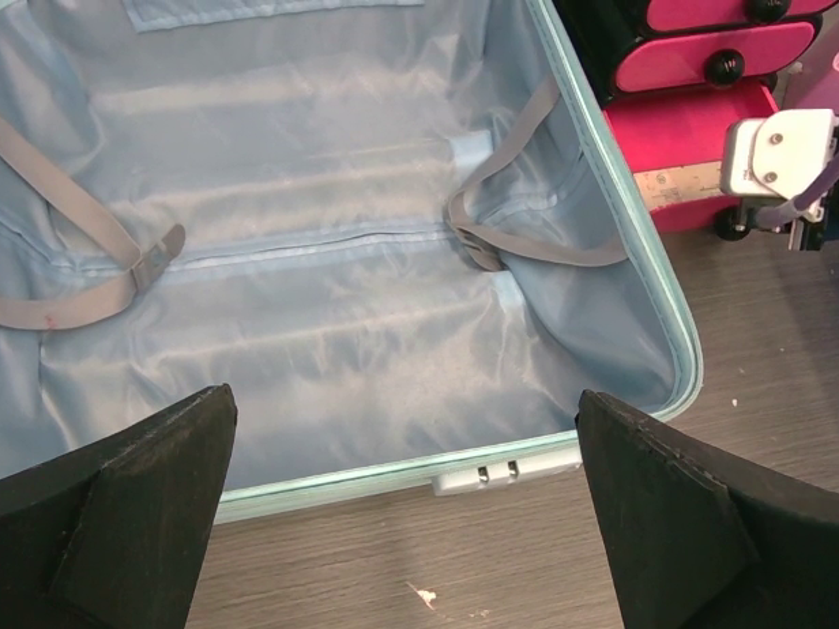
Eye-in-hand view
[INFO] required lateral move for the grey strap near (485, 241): Right
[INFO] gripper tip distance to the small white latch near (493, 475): 18.2 cm
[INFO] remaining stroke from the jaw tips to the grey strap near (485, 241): 26.9 cm
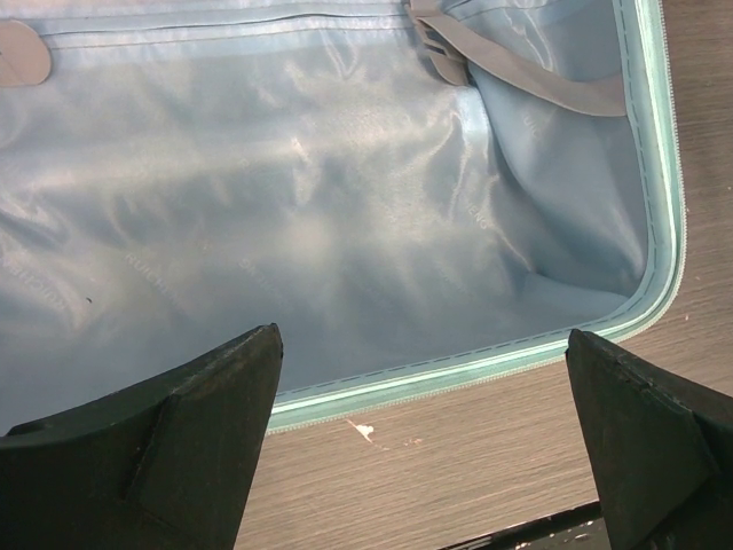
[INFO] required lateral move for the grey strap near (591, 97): Right
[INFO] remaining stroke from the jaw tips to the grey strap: 16.9 cm
